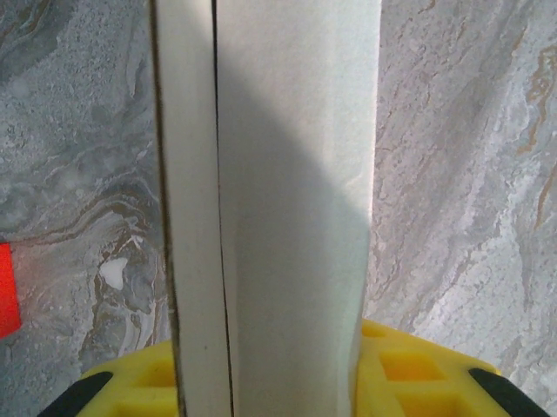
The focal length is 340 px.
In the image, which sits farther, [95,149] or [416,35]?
[95,149]

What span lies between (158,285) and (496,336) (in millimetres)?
200

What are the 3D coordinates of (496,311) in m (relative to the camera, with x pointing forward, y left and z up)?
(0.187, -0.118, -0.057)

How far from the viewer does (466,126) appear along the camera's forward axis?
0.581ft

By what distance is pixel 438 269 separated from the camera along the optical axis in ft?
0.617

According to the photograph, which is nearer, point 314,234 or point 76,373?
point 314,234

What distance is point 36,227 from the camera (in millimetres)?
219

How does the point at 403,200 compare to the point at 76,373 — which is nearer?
the point at 403,200

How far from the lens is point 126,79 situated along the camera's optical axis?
0.199 metres

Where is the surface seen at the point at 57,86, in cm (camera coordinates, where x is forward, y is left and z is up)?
(20.5, 13.7, 7.5)

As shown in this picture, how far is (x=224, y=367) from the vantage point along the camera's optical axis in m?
0.062

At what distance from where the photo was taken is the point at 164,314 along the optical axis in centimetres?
21.5

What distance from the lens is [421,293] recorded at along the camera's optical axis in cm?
19.1

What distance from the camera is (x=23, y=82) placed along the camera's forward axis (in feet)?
0.681

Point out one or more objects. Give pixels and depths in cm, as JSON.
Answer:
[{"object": "paper box", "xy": [270, 217], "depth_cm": 5.9}]

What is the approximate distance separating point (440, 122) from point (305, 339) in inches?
6.15

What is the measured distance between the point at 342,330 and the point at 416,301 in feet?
0.484

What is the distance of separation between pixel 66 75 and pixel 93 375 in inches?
8.01
